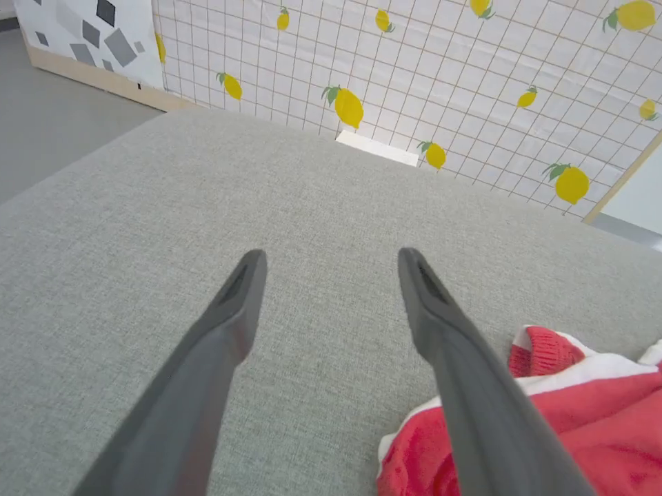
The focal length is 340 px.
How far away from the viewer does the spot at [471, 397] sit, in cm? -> 6.5 cm.
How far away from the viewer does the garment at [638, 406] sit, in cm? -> 17.8 cm.
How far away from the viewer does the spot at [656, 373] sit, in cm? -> 19.8 cm.
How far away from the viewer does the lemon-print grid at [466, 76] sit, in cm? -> 73.4 cm.
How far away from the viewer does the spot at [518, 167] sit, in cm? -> 82.8 cm.
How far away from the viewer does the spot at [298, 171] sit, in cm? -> 33.8 cm.
